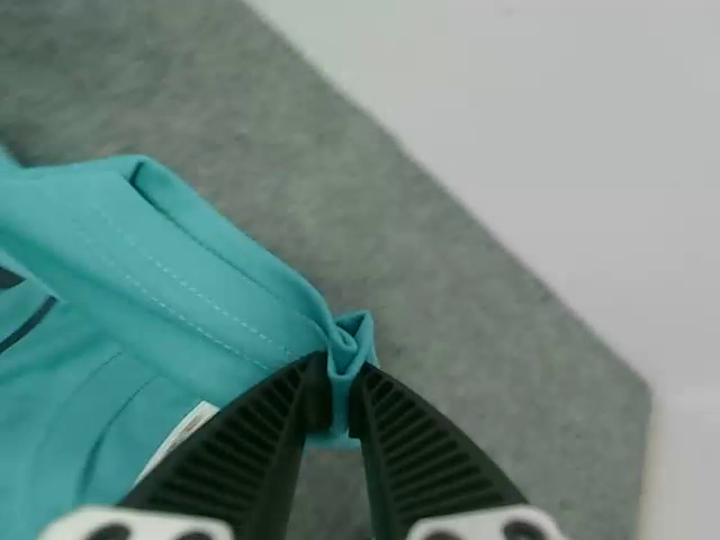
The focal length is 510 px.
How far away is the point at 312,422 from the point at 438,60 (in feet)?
0.932

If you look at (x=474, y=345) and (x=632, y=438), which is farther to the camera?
(x=632, y=438)

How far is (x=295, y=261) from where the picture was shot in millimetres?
319

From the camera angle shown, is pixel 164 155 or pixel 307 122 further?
pixel 307 122

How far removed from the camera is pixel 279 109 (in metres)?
0.338

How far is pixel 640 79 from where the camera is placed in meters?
0.302

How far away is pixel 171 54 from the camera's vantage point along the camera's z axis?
11.80 inches

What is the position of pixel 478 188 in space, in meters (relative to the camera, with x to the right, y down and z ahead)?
(0.089, -0.067, 0.415)

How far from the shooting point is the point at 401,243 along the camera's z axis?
14.88 inches

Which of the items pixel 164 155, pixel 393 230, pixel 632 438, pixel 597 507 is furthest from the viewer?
pixel 632 438

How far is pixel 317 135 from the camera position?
1.157 ft

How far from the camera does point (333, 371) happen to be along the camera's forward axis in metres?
0.128

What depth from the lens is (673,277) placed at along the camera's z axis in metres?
0.416

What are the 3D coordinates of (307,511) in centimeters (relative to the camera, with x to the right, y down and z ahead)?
(-3.5, 13.7, 28.9)

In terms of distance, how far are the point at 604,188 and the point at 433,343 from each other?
0.171 metres

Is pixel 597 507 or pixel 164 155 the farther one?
pixel 597 507

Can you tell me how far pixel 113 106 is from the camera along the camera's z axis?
272 millimetres

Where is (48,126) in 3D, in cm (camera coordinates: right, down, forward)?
(-15.9, -7.1, 25.1)

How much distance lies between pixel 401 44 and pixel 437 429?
0.978ft

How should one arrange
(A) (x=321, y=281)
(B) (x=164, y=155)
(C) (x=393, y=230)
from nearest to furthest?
(B) (x=164, y=155) < (A) (x=321, y=281) < (C) (x=393, y=230)

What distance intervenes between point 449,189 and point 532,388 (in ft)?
0.601

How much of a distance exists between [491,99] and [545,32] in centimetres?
5.8

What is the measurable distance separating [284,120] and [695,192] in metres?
0.285
